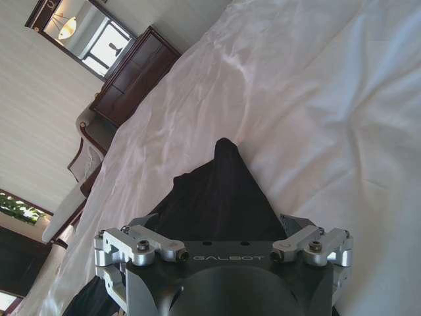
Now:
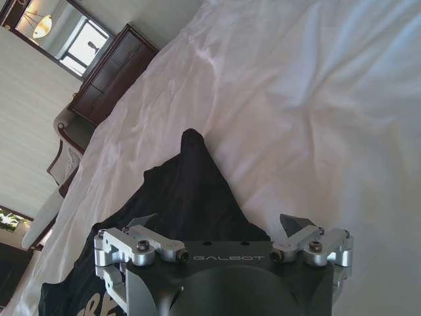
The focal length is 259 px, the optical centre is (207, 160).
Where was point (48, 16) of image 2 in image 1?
[73, 18]
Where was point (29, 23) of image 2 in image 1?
[56, 25]
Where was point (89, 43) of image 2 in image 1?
[110, 44]
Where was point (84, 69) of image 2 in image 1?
[106, 70]
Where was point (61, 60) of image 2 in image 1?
[83, 60]
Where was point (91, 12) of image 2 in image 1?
[113, 13]
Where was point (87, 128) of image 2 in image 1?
[107, 127]
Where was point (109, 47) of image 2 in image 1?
[131, 49]
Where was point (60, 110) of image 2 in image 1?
[82, 109]
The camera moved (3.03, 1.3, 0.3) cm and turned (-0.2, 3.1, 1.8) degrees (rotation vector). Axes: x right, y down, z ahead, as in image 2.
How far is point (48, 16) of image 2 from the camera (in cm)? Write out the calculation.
Match in image 1: (73, 18)
Lens distortion: small
Corrected for the turn = (73, 18) rotated by (0.2, -3.1, -1.8) degrees = (50, 17)
Shift in x = 50 - 48 = 2 px, too small to triangulate
Estimated depth ≈ 273.2 cm
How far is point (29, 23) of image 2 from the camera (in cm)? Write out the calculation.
Match in image 1: (56, 25)
Lens distortion: small
Corrected for the turn = (56, 25) rotated by (0.2, -3.1, -1.8) degrees = (32, 24)
Shift in x = 32 - 29 = 3 px, too small to triangulate
Estimated depth ≈ 272.5 cm
